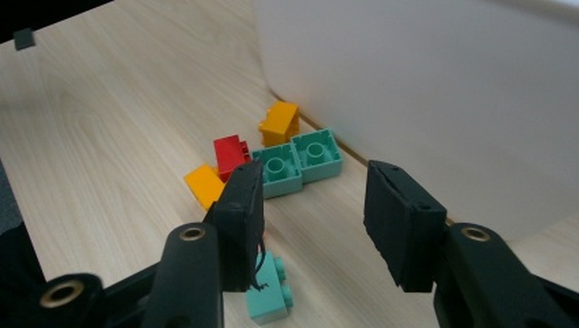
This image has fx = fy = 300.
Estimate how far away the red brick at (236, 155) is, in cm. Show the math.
True size: about 2.1 cm
Opposite edges: (218, 160), (247, 153)
Size in the image = sqrt((247 - 218)^2 + (160 - 153)^2) = 30 px
Distance from the camera = focal length * true size / size in the image = 300 * 2.1 / 30 = 21.0 cm
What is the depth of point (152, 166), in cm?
24.7
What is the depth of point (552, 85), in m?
0.103
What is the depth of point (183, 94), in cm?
29.6
